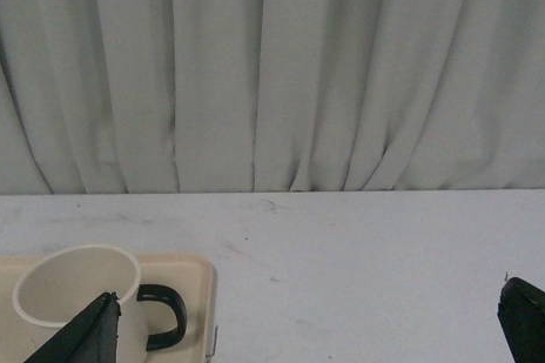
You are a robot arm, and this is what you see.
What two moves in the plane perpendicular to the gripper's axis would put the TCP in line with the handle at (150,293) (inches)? You'd move 3.4 in to the left and 7.1 in down.
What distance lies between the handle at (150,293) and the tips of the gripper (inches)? Around 11.0 in to the handle at (150,293).
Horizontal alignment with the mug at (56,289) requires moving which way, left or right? Left, no doubt.
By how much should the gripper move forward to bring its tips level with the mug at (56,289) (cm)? The mug at (56,289) is 21.9 cm ahead.
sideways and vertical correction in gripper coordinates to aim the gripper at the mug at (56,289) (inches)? Aligning the claw with the mug at (56,289) in the end effector's frame takes 6.8 in to the left and 7.8 in down.
